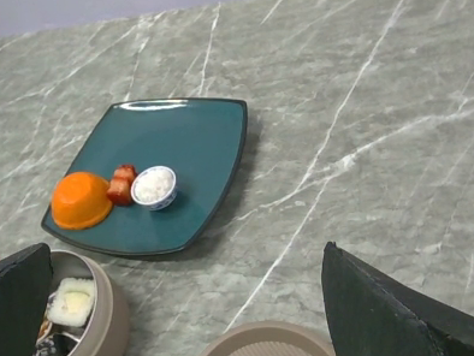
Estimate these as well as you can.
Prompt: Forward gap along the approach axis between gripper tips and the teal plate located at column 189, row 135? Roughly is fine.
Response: About 269 millimetres.

